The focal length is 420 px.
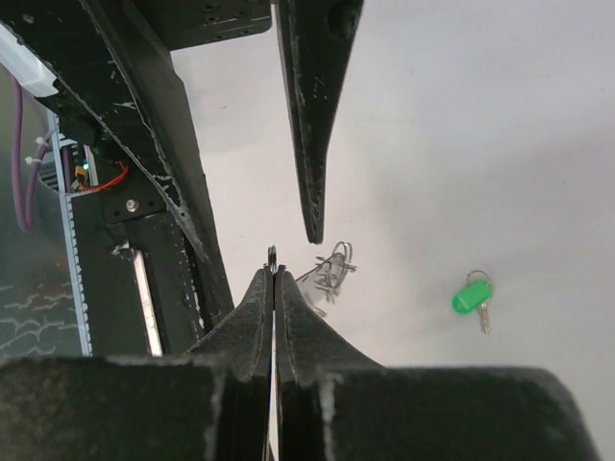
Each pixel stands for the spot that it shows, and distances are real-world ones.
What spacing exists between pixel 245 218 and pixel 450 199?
0.783ft

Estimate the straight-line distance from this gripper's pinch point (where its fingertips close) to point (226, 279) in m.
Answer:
0.32

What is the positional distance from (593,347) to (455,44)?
1.311ft

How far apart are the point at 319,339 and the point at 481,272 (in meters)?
0.43

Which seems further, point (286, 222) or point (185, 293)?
point (286, 222)

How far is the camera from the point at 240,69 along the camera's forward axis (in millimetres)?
534

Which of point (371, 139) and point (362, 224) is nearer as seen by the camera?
point (362, 224)

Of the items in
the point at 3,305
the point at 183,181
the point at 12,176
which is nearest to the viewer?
the point at 183,181

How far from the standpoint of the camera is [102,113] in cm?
10.4

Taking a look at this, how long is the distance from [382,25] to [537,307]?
403 mm

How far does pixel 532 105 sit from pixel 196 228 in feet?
1.77

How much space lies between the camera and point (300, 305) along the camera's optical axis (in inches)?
4.12

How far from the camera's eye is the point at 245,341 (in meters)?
0.08

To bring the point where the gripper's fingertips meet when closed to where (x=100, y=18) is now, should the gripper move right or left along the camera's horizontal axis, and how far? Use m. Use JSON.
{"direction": "left", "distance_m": 0.033}

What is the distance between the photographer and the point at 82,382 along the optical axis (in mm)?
31

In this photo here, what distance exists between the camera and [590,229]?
0.49m

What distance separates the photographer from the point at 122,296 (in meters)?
0.43

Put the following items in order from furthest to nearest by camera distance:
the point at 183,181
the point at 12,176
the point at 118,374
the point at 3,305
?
the point at 12,176 → the point at 3,305 → the point at 183,181 → the point at 118,374

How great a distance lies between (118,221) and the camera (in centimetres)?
45.3

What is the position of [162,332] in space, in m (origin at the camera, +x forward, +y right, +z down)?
(0.426, -0.153, 0.108)

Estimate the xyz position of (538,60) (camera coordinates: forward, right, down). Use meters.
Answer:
(0.562, 0.302, -0.223)

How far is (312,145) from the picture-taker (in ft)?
0.40

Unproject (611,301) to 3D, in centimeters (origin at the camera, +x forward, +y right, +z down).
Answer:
(46.9, 32.8, 7.7)

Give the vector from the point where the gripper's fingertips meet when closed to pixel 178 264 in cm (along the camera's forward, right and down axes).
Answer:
(30.0, -13.1, 2.1)

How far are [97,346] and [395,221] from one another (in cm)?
35.0

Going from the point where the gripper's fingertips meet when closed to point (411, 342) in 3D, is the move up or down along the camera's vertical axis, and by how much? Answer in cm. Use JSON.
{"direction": "down", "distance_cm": 10.0}

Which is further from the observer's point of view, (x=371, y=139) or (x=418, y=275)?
(x=371, y=139)
